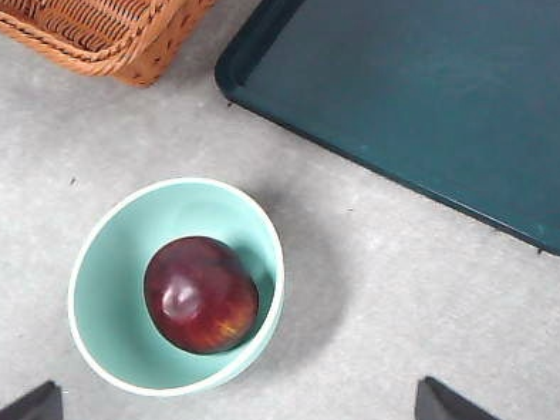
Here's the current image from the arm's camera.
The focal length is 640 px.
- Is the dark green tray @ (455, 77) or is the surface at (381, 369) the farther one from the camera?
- The dark green tray @ (455, 77).
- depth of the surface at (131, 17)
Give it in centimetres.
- 48.8 cm.
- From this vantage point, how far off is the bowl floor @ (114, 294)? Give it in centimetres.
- 36.4 cm.
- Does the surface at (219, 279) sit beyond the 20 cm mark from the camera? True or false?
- True.
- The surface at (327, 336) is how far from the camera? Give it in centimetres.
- 35.5 cm.
